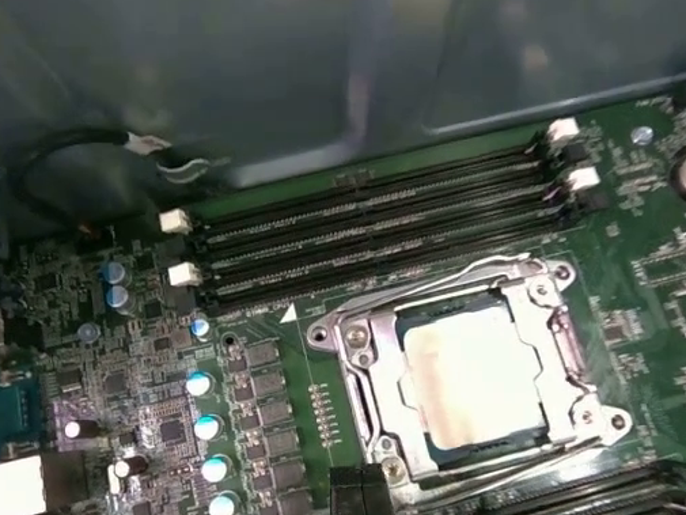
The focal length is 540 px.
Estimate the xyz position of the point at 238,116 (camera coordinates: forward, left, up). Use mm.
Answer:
(173, 33, 45)

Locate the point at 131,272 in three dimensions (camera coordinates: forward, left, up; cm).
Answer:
(20.0, 8.0, -0.6)

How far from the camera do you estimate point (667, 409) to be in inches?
7.50

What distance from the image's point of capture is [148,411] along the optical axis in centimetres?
18.6

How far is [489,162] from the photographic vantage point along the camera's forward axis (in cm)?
21.3

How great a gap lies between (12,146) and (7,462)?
9.2cm

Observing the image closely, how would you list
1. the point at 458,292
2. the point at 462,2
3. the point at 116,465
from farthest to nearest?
the point at 458,292
the point at 116,465
the point at 462,2

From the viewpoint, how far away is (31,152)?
15.0cm

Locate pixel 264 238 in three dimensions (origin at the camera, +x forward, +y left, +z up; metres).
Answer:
(0.203, 0.030, 0.007)

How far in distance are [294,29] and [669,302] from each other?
0.543 ft

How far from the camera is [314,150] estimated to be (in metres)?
0.205

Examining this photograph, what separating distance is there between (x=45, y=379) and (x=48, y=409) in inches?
0.42

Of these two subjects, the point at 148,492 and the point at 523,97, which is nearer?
the point at 148,492

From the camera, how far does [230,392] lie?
188 mm

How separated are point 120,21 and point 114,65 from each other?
1.6cm

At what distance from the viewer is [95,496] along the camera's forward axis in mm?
177

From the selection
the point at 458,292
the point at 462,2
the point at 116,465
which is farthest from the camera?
the point at 458,292

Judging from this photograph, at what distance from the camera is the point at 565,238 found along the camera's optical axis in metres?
0.209

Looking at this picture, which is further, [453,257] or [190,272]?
[453,257]

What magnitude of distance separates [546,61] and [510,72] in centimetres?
1.3

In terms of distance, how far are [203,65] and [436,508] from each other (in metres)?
0.155

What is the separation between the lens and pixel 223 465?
17.3 cm
